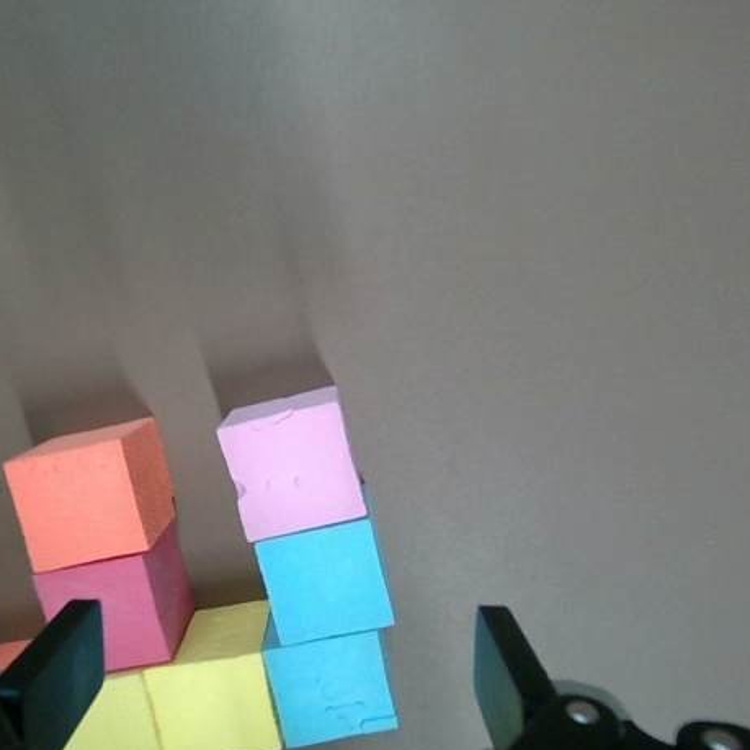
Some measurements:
Does the end effector need a leftward or rightward shift to align with the orange cube near 90,491?
(a) left
(b) right
-> (a)
Looking down the gripper's axis, how far ahead of the tips is the orange cube near 90,491?
(a) 1.5 centimetres
(b) 7.0 centimetres
(c) 3.3 centimetres
(d) 15.0 centimetres
-> (d)
